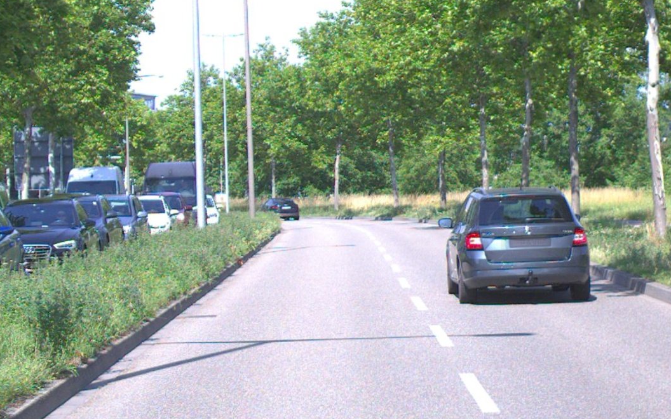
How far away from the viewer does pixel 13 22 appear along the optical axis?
54.1 meters

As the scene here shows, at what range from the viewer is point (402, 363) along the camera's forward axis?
59.0 feet

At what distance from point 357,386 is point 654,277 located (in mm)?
14287

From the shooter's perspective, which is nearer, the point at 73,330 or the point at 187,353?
the point at 73,330

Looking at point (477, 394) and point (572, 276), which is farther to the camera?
point (572, 276)

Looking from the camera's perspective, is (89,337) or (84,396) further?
(89,337)

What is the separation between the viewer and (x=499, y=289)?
26.7m

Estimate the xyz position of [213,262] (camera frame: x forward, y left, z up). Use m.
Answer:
(31.75, 1.77, -0.76)

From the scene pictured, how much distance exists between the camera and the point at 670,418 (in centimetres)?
1354

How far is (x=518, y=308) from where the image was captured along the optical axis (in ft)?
81.1

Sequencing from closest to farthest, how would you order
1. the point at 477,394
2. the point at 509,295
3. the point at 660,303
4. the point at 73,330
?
the point at 477,394 → the point at 73,330 → the point at 660,303 → the point at 509,295

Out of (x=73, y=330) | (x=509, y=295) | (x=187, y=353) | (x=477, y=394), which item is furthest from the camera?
(x=509, y=295)

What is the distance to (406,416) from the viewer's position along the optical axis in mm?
13929

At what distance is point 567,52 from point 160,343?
131 ft

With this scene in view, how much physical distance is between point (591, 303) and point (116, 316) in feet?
26.1

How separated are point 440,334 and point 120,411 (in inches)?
262

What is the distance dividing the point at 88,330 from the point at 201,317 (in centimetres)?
785

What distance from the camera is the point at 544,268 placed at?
2590cm

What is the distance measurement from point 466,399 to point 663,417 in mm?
1741

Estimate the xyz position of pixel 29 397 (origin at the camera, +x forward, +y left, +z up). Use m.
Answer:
(13.71, 1.93, -1.17)

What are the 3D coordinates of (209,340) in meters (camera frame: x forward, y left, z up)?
(21.03, 1.22, -1.26)

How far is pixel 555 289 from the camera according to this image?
1106 inches

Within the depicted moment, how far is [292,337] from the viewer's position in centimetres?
2102
